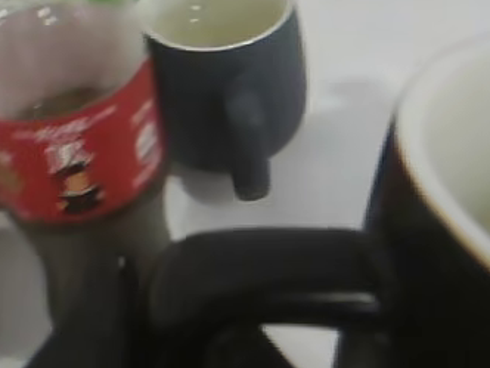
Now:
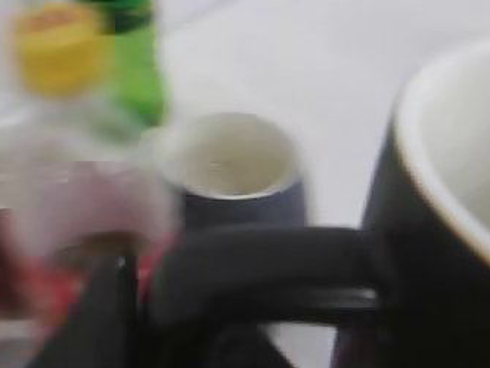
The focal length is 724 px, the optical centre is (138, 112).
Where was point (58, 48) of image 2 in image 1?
out of view
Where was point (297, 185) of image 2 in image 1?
[289, 24]
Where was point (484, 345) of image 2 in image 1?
on the gripper
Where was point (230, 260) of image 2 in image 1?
on the gripper
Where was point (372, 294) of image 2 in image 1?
on the gripper
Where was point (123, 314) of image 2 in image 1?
on the gripper
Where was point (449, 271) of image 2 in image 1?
on the gripper
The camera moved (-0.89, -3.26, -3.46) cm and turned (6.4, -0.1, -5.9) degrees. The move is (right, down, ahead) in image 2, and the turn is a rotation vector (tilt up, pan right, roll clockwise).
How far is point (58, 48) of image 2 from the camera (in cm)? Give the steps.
In image 1: out of view, so can't triangulate
Depth by eye ≈ 21.1 cm
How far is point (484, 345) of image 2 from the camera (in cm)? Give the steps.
In image 1: it moves with the camera, so can't triangulate
Depth by eye ≈ 7.2 cm
